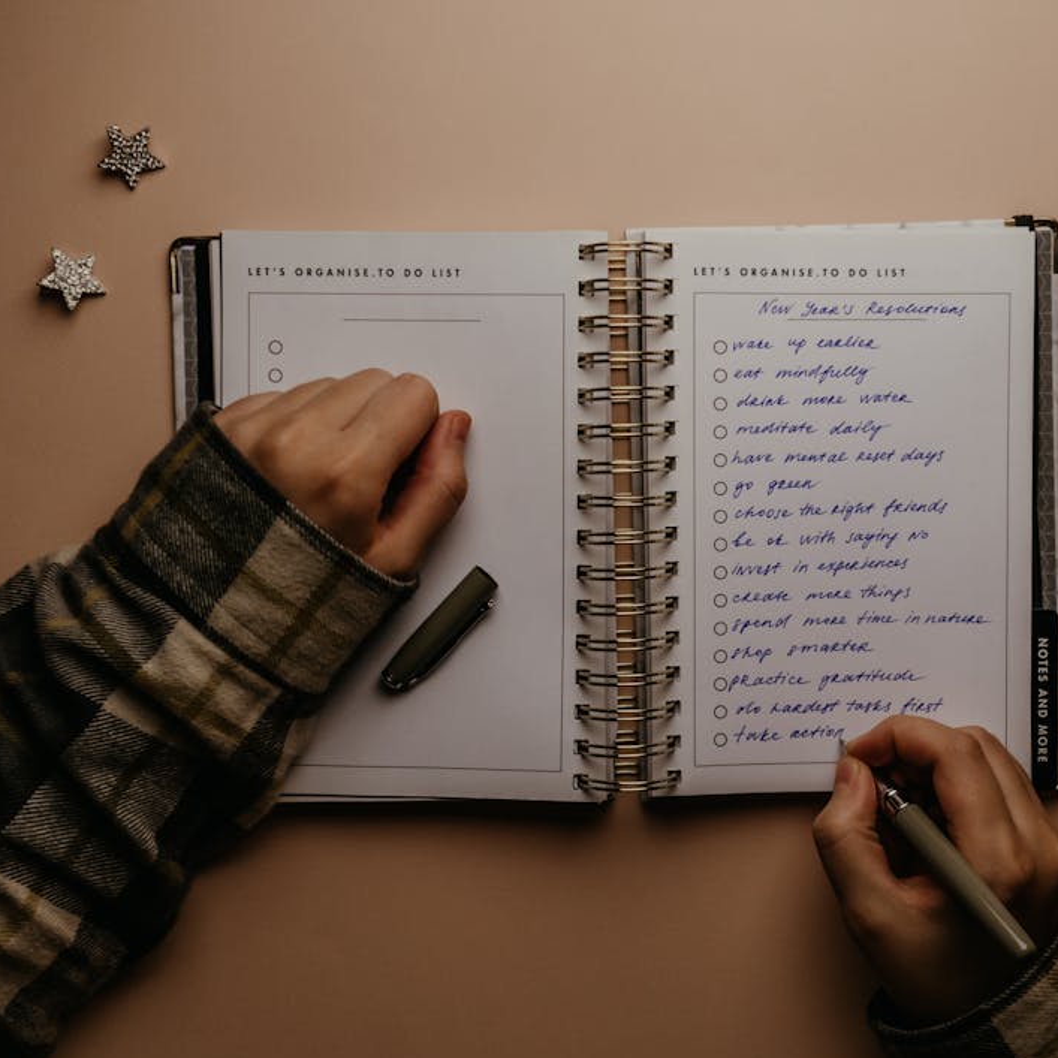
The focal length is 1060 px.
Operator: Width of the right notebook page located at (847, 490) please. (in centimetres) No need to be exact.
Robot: 14 centimetres.
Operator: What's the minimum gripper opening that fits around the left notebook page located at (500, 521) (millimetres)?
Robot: 130 millimetres.
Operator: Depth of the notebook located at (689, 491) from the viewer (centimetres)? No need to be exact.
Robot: 39 centimetres.
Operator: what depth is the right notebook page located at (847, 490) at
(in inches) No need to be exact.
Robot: 16 inches.
